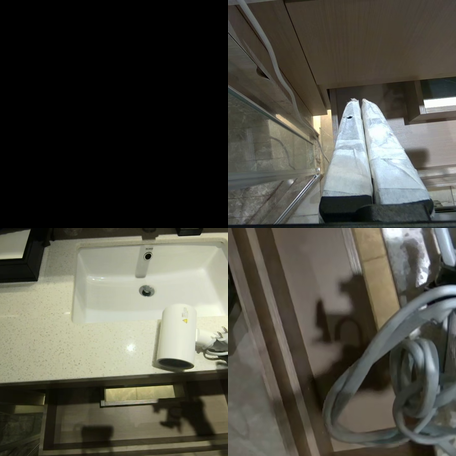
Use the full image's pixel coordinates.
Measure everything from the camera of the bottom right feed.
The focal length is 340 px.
1. So how far is the spot at <294, 289> from the spot at <278, 312>?
(A) 11.5cm
(B) 22.2cm
(C) 5.9cm
(D) 43.0cm
A
2. What's the camera depth reading for the spot at <301, 244>?
(A) 77.2cm
(B) 53.3cm
A
3. Is the camera closer to the spot at <273, 306> than to the spot at <447, 278>?
(A) Yes
(B) No
B
4. In three-dimensional space, how far apart are the spot at <257, 450> and the spot at <231, 403>?
(A) 18.4cm
(B) 75.9cm
(C) 37.4cm
A
